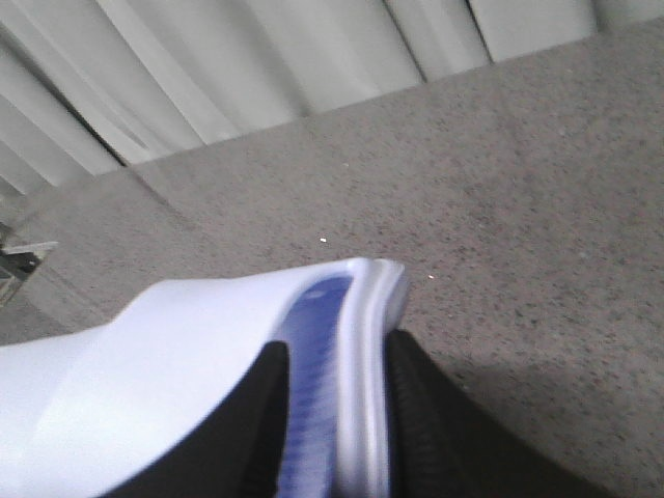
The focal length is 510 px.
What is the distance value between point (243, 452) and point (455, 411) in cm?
3.4

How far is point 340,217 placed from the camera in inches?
17.93

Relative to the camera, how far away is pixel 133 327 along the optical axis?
186 mm

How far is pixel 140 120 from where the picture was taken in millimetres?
783

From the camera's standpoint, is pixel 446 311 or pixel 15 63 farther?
pixel 15 63

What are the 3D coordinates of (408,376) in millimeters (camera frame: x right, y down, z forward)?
(13, 26, 94)

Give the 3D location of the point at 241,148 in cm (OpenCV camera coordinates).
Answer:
(-12.9, -12.2, 69.1)

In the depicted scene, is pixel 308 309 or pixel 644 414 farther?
pixel 644 414

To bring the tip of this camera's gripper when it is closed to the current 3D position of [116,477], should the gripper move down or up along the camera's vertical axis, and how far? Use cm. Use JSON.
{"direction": "down", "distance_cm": 3.6}

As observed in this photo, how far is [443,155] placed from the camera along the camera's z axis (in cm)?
44.1

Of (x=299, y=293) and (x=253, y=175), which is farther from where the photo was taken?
(x=253, y=175)

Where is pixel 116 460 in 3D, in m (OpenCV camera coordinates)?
(-0.063, 0.064, 0.148)

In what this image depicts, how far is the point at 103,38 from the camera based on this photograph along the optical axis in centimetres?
68.7

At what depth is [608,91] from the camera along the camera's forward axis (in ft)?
1.280

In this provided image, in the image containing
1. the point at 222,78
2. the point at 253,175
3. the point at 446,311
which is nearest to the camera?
the point at 446,311

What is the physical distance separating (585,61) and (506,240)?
0.201 metres

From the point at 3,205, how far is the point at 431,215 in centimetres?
116.0

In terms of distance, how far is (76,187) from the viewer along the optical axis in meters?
0.977

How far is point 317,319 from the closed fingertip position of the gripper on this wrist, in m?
0.024

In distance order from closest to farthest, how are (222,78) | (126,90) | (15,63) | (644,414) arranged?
(644,414), (222,78), (126,90), (15,63)

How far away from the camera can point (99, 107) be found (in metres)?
0.818

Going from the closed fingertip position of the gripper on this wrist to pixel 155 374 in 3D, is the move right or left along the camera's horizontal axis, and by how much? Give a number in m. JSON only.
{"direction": "left", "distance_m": 0.058}

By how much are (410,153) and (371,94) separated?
0.510ft

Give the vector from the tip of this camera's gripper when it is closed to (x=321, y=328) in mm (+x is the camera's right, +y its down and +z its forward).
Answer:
(-5, -8, 17)

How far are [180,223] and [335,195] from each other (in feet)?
0.778

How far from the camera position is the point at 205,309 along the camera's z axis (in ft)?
0.589

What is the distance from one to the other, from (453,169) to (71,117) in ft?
2.409
